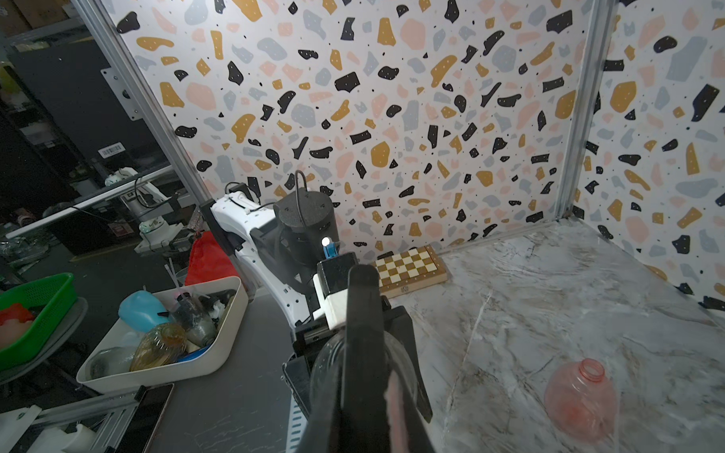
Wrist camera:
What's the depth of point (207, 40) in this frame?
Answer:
56.3 centimetres
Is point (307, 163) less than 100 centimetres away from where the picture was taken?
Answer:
yes
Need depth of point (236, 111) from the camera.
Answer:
63.6 centimetres
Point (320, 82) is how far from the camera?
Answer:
62.9 centimetres
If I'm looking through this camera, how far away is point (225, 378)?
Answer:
63.7 centimetres
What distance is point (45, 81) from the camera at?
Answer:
59.0 centimetres
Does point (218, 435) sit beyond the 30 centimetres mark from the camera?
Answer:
yes
